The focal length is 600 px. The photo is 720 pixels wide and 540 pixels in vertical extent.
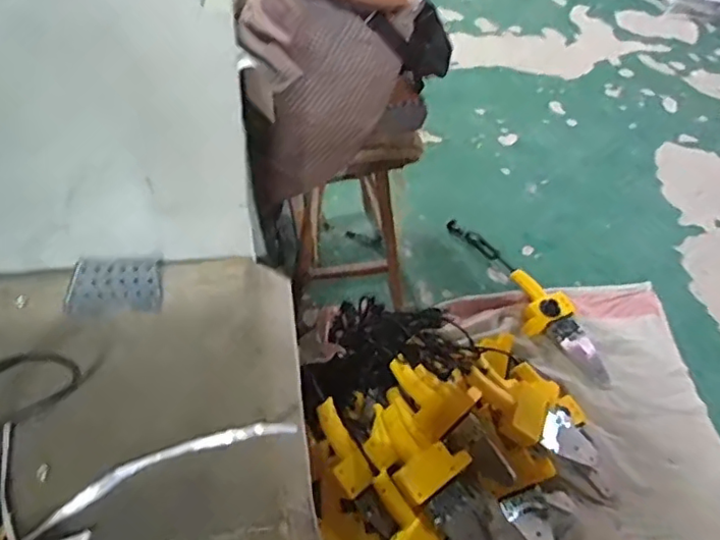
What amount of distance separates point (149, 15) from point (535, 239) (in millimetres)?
1584

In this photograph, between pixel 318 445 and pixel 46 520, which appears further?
pixel 318 445

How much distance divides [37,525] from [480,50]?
263.3 centimetres

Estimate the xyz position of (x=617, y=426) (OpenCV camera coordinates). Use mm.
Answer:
(621, 378, 1488)

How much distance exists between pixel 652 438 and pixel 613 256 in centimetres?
56.6

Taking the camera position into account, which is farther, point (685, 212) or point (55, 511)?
point (685, 212)

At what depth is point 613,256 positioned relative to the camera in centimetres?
183.8

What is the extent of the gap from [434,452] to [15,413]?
859mm

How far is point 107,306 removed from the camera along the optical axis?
1.510 ft

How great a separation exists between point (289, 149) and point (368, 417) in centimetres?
55.2

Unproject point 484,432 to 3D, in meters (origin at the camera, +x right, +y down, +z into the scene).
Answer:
(0.240, 0.315, 1.179)

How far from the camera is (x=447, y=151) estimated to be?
6.515 ft

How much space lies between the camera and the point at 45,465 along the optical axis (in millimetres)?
377

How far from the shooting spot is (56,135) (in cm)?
39.2

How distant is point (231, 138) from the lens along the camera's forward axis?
41.5cm

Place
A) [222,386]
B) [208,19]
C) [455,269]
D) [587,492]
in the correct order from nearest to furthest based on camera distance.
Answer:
[208,19] → [222,386] → [587,492] → [455,269]

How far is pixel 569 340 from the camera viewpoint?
156.2 cm

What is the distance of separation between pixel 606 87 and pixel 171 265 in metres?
2.356

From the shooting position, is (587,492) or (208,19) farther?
(587,492)

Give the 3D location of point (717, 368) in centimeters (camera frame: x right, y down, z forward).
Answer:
(96.9, 26.7, 168.6)

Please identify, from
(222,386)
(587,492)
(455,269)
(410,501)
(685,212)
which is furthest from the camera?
(685,212)

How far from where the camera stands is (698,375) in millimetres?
1666

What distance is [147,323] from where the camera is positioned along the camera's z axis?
1.494ft
